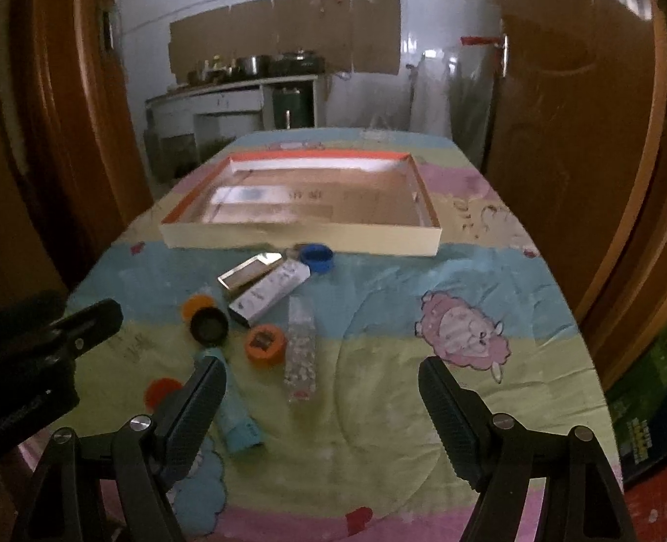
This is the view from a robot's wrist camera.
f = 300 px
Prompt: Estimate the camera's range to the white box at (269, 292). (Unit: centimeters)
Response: 24.5 cm.

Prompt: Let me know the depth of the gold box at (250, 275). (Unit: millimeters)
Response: 254 mm.

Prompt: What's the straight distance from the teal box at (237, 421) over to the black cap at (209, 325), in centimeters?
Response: 8.1 cm.

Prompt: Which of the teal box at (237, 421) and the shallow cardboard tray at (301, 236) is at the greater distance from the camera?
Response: The shallow cardboard tray.

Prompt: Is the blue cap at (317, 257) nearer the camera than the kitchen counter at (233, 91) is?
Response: Yes.

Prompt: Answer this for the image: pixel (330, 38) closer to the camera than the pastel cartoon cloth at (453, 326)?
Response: No.

